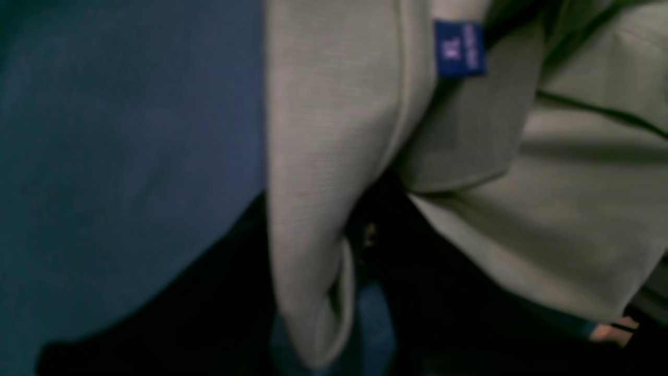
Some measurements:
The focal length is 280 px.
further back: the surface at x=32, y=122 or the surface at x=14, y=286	the surface at x=14, y=286
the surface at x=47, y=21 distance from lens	9.7 cm
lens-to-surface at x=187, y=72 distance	10.8 cm
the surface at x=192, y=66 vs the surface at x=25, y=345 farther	the surface at x=25, y=345
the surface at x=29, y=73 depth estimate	10.1 cm
